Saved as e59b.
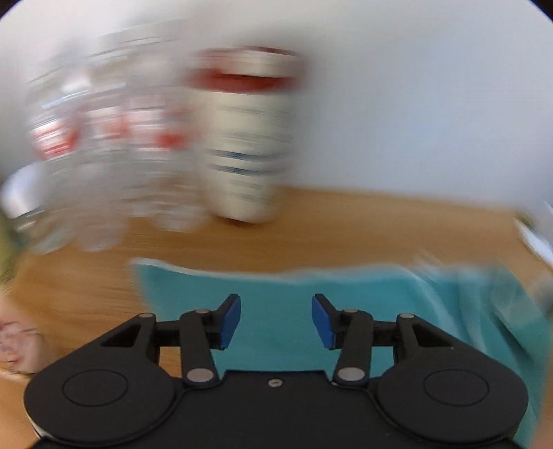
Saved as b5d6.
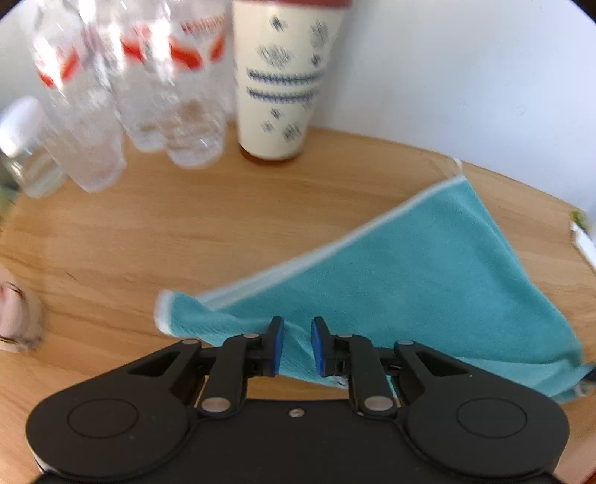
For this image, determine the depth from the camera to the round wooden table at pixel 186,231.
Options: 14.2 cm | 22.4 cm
22.4 cm
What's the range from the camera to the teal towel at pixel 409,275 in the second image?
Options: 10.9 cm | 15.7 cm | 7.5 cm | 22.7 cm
22.7 cm
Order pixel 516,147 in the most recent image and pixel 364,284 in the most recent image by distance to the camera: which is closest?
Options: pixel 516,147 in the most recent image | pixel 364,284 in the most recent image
pixel 364,284 in the most recent image
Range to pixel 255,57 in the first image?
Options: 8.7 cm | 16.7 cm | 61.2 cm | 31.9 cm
16.7 cm
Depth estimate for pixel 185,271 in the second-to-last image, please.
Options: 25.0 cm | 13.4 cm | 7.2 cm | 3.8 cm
25.0 cm
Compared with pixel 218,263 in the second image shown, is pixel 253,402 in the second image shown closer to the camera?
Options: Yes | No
Yes
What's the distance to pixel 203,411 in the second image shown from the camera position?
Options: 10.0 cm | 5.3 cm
5.3 cm
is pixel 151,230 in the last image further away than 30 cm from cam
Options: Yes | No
No
